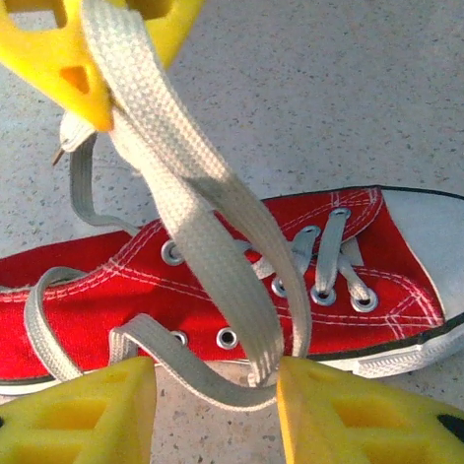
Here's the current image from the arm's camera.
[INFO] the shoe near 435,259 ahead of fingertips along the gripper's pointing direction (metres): 0.062
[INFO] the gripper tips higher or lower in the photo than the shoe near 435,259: lower
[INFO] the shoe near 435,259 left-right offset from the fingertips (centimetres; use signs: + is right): 8.7
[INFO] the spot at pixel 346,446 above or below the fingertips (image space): below
